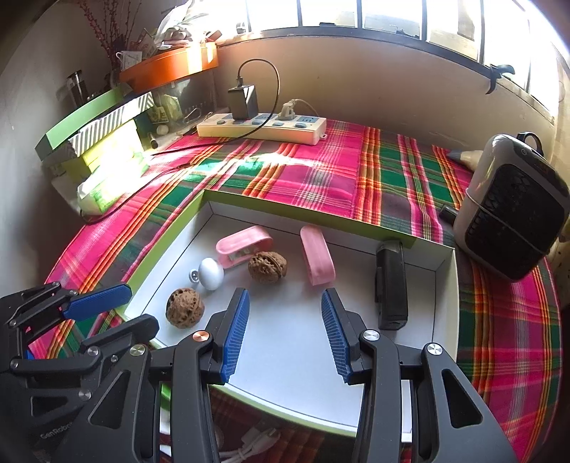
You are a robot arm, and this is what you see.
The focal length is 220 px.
Q: The spot at pixel (401, 159) vs the spot at pixel (257, 377): is the first one nearer the camera? True or false?
A: false
Q: The spot at pixel (304, 325) vs the spot at pixel (382, 352): is the first one nearer the camera? True or false?
A: false
Q: The spot at pixel (181, 362) vs the spot at pixel (267, 424): is the first one nearer the camera? True or false?
A: true
